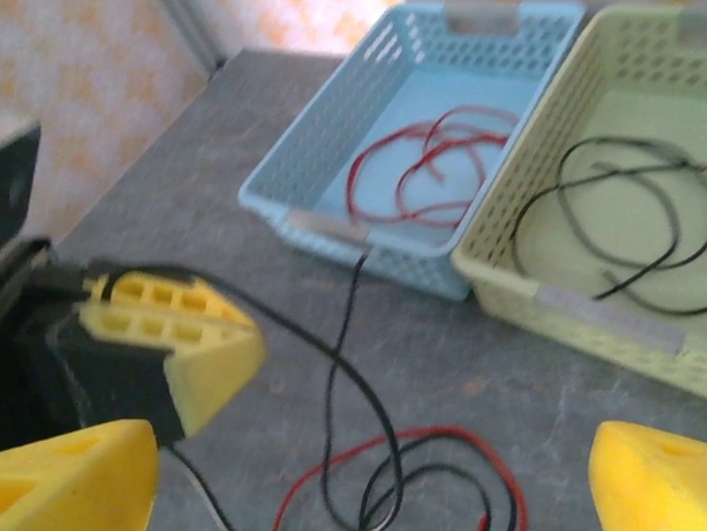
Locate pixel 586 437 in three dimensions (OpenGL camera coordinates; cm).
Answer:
(15.0, -11.0, -33.5)

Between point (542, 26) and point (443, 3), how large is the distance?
10.6cm

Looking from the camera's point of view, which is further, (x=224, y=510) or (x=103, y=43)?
(x=103, y=43)

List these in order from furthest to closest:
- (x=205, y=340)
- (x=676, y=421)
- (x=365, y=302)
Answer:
(x=365, y=302) → (x=676, y=421) → (x=205, y=340)

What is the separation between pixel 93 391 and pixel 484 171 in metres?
0.393

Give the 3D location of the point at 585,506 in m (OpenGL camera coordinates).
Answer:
(0.140, -0.145, -0.315)

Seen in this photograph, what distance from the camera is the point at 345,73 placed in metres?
0.523

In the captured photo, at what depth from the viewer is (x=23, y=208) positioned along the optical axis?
0.181 meters

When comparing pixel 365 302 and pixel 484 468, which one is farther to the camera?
pixel 365 302

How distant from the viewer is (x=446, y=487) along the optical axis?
34.8cm

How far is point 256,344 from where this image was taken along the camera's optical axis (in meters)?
0.197

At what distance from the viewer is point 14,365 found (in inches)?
6.78

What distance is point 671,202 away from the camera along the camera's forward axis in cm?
39.9

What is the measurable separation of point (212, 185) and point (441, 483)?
0.422 meters

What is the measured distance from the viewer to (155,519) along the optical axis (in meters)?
0.405

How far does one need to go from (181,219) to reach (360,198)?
0.220 m

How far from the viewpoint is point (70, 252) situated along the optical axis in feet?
2.088
